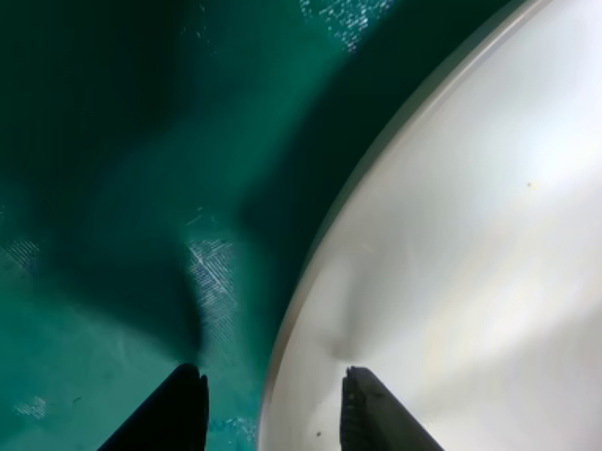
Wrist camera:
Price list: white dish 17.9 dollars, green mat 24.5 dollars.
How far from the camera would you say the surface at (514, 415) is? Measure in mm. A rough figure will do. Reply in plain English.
That's 119mm.
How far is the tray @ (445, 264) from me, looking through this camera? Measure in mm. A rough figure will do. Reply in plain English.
93mm or so.
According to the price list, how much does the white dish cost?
The white dish costs 17.9 dollars.
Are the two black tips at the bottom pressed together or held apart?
Held apart
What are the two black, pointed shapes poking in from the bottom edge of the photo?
They are the fingertips of a gripper.
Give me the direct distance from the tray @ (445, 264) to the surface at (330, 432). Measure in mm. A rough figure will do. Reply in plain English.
It's about 44mm.
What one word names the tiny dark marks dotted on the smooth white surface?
Specks
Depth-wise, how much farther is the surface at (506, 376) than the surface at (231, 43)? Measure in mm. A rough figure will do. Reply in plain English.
39mm more distance.
